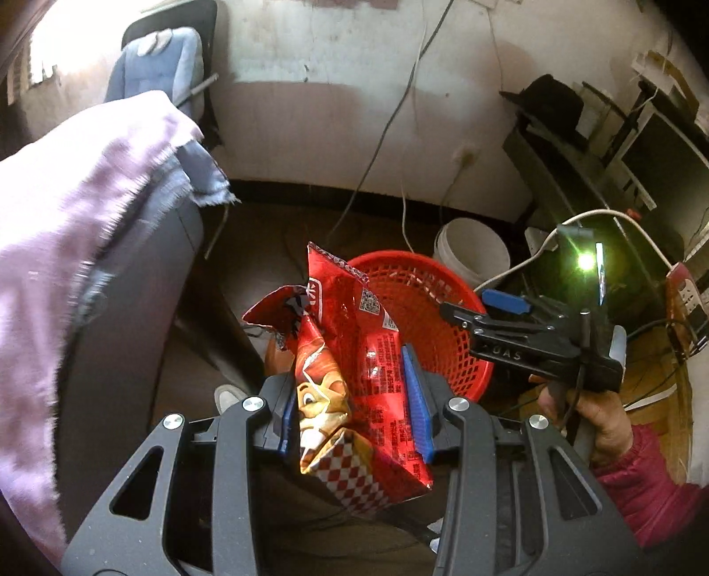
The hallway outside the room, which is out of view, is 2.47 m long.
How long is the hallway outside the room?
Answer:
2.47 m
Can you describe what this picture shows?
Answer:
A gripper holds a crumpled snack bag above a plastic basket in a cluttered room, while a hand on the right holds another gripper device.
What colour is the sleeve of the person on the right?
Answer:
The sleeve is dark pinkish red.
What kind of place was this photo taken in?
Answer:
A cluttered indoor room
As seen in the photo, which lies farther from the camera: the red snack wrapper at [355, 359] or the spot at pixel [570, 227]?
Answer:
the spot at pixel [570, 227]
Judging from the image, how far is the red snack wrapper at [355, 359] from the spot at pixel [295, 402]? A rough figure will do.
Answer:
29 millimeters
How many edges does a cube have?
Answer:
12 edges
